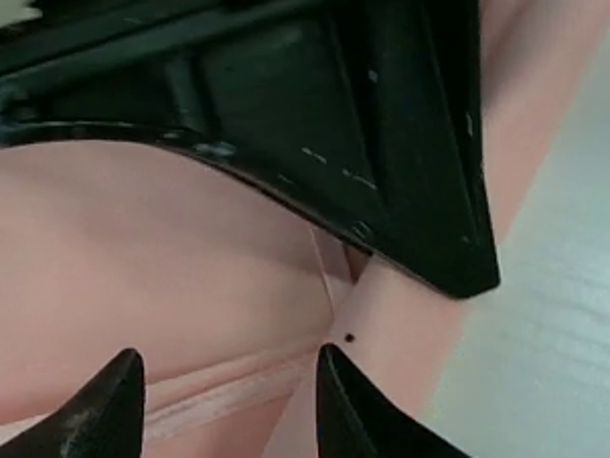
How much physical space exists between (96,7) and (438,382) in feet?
0.422

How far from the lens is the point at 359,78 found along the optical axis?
0.552 feet

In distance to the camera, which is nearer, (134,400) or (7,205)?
(134,400)

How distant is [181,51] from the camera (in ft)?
0.481

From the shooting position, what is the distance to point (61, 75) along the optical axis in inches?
5.42

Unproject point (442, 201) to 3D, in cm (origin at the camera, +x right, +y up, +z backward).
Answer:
(3.1, 0.6, -18.3)

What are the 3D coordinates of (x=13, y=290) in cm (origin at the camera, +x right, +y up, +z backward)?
(-9.4, -2.0, -24.9)

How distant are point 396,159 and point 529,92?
0.194 feet

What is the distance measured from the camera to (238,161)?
160 mm

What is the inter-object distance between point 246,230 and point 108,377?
111mm

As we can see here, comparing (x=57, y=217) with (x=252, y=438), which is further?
(x=57, y=217)

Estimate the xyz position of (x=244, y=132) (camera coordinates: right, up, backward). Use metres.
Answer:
(-0.012, 0.019, -0.160)

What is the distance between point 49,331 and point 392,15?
14.5 cm

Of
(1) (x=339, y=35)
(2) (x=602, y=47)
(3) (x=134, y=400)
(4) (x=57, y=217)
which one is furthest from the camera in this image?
(4) (x=57, y=217)

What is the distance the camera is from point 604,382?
0.201 meters

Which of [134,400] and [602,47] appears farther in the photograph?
[602,47]

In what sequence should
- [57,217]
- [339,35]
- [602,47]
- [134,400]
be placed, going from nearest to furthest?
[134,400] → [339,35] → [602,47] → [57,217]

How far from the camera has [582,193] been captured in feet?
0.697

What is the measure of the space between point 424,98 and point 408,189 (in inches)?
0.78

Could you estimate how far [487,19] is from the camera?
22.7 centimetres

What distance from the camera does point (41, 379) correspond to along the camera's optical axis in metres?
0.238

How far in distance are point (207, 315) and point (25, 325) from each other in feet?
0.204

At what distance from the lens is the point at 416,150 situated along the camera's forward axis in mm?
177
